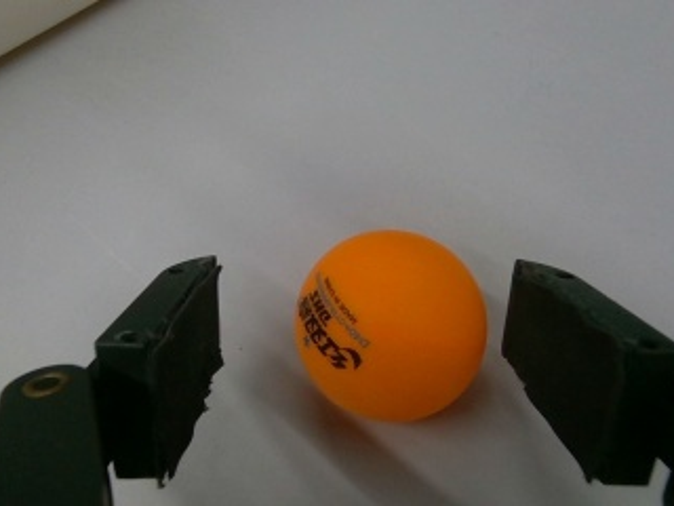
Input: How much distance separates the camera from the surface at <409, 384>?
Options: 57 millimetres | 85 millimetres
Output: 85 millimetres
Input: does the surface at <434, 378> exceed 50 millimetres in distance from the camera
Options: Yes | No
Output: Yes
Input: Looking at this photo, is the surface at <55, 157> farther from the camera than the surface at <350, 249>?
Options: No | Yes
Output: Yes
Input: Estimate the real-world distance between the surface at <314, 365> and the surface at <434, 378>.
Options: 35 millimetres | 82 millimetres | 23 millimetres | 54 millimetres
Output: 23 millimetres
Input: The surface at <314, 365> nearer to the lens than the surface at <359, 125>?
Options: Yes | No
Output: Yes
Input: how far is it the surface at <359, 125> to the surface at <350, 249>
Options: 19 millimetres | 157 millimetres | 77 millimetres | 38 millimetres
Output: 77 millimetres
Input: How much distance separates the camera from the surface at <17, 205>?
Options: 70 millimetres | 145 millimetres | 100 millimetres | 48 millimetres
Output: 145 millimetres
